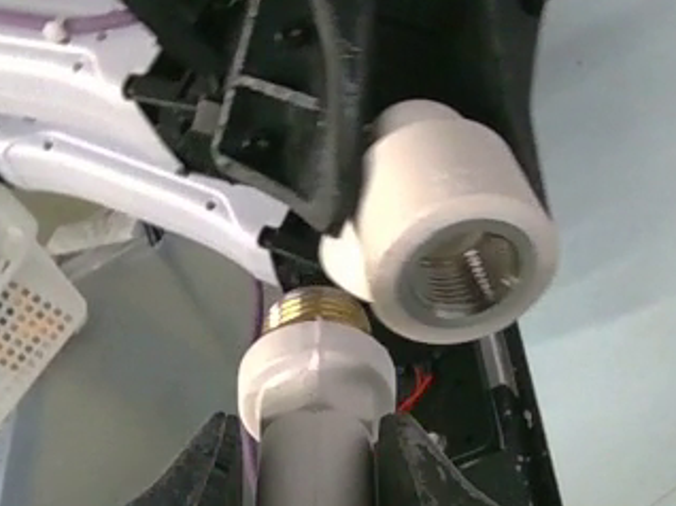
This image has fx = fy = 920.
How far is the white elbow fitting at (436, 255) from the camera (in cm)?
18.3
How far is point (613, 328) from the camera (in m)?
0.53
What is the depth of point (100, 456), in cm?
74.4
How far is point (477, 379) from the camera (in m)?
0.56
